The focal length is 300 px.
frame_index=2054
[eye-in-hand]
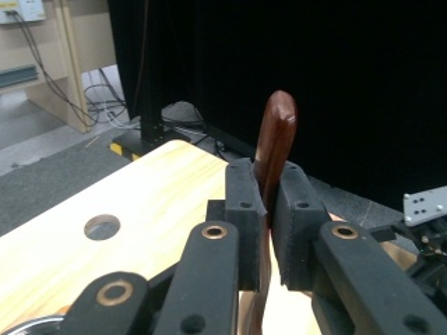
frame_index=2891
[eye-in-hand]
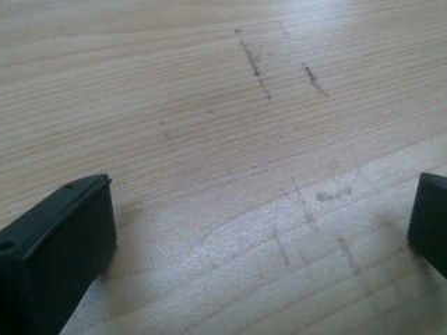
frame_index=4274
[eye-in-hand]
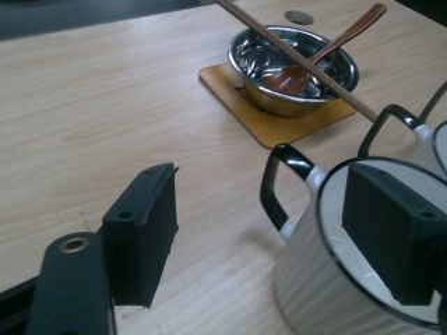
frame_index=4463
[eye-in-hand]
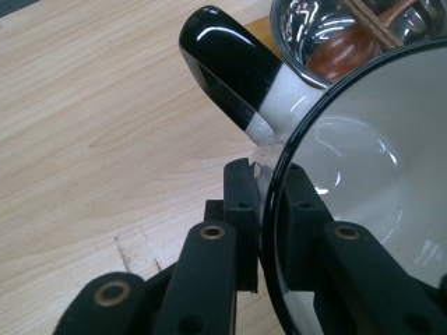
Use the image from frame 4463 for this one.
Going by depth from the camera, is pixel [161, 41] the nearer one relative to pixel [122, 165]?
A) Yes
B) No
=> B
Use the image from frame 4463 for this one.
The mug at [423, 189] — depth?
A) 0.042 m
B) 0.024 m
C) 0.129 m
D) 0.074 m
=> C
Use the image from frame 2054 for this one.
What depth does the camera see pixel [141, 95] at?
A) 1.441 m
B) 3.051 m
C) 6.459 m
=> A
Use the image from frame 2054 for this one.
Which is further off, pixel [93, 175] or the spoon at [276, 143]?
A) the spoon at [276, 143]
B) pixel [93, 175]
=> B
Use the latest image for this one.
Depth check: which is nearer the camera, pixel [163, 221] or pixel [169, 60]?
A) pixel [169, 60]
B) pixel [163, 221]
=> B
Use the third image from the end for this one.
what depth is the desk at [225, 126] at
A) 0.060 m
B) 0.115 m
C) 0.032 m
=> B
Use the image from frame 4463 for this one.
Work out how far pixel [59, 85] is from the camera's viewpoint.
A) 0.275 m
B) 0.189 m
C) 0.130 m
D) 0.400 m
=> A
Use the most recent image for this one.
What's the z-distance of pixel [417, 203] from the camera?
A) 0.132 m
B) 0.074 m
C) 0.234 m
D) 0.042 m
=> A
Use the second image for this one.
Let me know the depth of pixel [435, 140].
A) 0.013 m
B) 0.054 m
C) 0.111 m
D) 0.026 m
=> C
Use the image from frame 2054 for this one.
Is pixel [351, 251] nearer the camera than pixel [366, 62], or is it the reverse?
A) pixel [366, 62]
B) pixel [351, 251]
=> B
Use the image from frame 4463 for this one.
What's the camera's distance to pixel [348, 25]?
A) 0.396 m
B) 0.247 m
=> B
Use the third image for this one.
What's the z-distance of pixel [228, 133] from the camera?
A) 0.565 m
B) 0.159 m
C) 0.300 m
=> C
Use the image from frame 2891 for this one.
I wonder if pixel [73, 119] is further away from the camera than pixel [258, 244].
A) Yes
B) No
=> A
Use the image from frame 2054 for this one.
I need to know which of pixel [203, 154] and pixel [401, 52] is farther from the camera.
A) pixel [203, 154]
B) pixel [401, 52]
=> B
